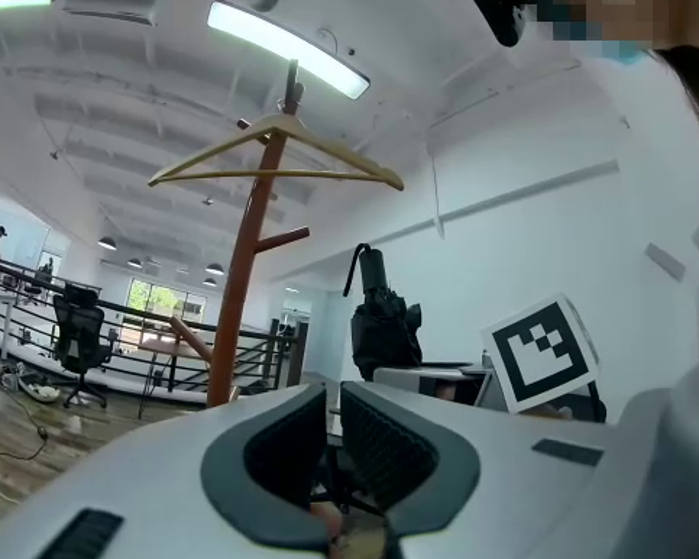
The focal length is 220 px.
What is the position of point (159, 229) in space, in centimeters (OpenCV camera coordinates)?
(-434.4, -117.0, 391.9)

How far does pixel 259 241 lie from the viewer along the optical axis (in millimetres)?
317

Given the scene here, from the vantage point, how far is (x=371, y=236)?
2.272m

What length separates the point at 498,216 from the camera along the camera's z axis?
1.343 m

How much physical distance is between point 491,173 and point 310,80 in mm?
1911

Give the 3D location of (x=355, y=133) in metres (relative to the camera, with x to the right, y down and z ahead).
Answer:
(0.100, -1.800, 2.420)

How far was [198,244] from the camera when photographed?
436.5 centimetres

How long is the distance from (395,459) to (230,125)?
3.126 m

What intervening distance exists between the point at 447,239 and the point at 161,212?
17.138ft

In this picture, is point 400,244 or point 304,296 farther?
point 304,296

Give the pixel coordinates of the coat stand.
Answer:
[243, 291]

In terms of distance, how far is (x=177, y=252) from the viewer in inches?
165.75

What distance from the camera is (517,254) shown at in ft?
3.945

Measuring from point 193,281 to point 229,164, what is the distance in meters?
2.862

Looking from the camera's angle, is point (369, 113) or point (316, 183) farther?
point (316, 183)

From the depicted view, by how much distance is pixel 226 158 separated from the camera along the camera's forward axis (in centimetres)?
283.4

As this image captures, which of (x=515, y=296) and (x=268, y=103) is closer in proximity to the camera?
(x=515, y=296)

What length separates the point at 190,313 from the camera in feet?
13.582
